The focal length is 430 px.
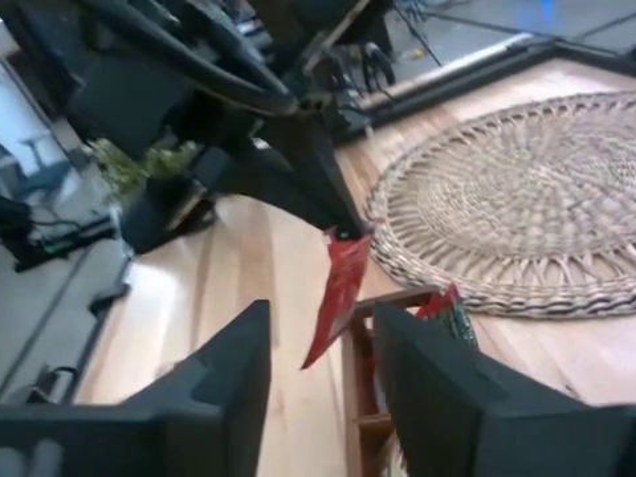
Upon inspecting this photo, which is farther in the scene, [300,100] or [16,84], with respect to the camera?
[16,84]

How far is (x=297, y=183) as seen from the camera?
214mm

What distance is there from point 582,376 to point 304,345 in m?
0.201

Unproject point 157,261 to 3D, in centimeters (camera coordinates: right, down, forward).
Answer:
(-23.0, 3.3, 59.5)

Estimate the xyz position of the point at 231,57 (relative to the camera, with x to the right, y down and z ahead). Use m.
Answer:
(-0.035, -0.073, 0.172)

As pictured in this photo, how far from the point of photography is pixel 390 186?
0.533m

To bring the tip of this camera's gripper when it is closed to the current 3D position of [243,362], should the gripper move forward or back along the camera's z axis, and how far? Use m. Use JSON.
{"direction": "back", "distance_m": 0.039}

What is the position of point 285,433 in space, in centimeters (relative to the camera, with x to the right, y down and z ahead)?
(-2.4, 14.3, 31.2)

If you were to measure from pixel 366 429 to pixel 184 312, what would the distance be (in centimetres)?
28.9

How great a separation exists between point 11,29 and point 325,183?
587 mm

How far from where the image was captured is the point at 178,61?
14.3 centimetres

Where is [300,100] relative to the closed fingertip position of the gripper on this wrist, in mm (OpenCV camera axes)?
(-9, -81, 83)

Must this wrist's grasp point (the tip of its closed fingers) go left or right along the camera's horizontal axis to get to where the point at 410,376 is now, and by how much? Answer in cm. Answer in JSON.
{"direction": "right", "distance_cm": 1.7}

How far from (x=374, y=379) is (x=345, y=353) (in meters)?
0.027

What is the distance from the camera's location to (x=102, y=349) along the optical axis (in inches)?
18.52

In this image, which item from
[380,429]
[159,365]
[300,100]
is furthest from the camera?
[159,365]

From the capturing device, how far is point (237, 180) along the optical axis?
20.9 cm

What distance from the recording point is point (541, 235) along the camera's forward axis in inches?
15.15

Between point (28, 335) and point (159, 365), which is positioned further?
point (28, 335)

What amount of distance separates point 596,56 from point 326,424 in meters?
0.593

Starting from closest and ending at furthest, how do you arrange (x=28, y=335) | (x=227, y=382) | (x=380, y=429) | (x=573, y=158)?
1. (x=227, y=382)
2. (x=380, y=429)
3. (x=573, y=158)
4. (x=28, y=335)

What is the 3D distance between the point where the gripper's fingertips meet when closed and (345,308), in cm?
11.3

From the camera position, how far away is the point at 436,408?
7.4cm

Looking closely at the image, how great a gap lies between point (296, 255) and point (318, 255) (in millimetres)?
29

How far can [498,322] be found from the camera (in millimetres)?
333

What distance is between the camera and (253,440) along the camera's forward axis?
3.05 inches
